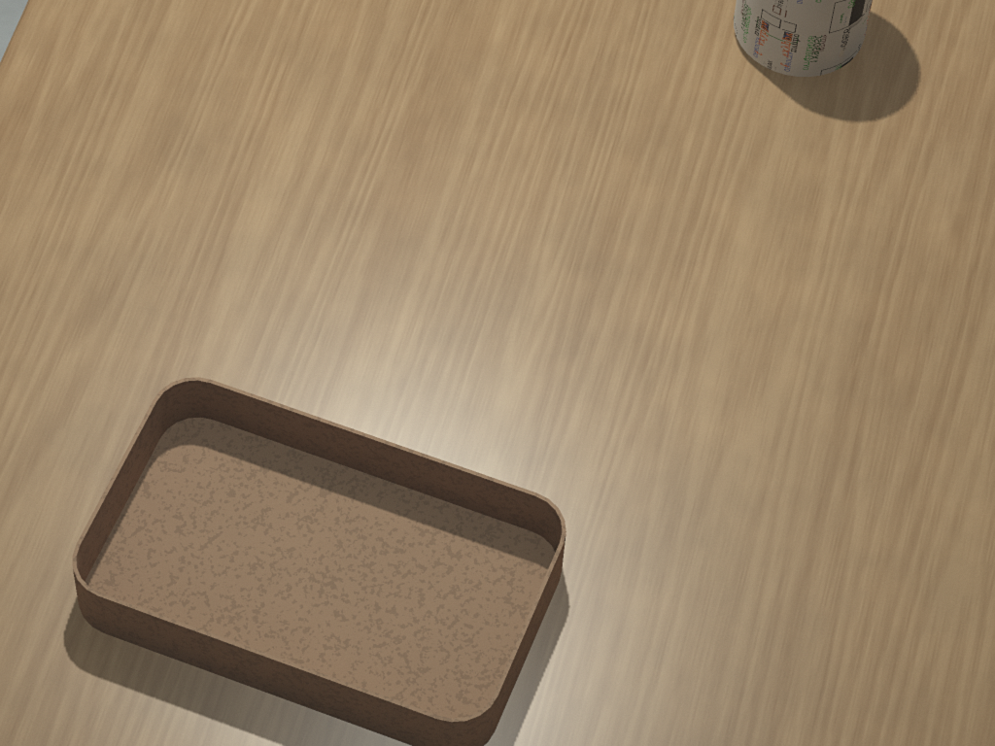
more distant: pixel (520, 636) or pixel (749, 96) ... Pixel (749, 96)
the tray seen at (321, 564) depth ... 5.4 ft
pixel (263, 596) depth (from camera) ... 5.4 ft
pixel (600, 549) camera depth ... 5.5 ft
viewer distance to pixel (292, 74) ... 6.1 ft
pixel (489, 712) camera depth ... 5.2 ft
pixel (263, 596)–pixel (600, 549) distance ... 0.6 ft
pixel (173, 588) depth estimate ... 5.4 ft
